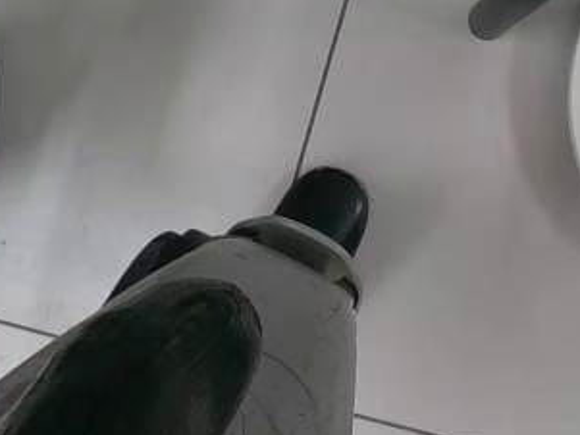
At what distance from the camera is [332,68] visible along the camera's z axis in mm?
600

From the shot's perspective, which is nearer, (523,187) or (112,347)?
(112,347)

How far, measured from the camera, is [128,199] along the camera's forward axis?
62.1 centimetres

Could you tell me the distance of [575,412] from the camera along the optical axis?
609 millimetres

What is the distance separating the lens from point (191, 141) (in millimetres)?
612

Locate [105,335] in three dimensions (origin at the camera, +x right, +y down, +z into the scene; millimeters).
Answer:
(-18, 12, 83)

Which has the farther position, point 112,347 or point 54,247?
point 54,247

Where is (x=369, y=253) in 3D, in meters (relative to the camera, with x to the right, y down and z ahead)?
(0.063, 0.028, 0.612)

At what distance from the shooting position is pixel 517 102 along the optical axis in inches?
22.88

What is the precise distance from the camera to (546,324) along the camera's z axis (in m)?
0.60

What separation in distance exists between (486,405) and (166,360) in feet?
1.90

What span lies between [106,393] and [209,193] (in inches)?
21.53

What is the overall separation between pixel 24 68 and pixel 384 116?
27.2cm

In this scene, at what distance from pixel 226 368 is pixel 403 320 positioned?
0.53 m

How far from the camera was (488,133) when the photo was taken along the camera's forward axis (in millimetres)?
588

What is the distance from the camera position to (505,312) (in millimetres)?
604

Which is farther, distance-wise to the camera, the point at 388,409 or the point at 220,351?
the point at 388,409

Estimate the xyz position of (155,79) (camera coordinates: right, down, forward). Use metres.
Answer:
(-0.099, -0.104, 0.610)

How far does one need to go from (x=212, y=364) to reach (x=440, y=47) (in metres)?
0.53

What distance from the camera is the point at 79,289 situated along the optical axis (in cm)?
62.9

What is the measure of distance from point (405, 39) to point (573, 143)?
0.15 meters
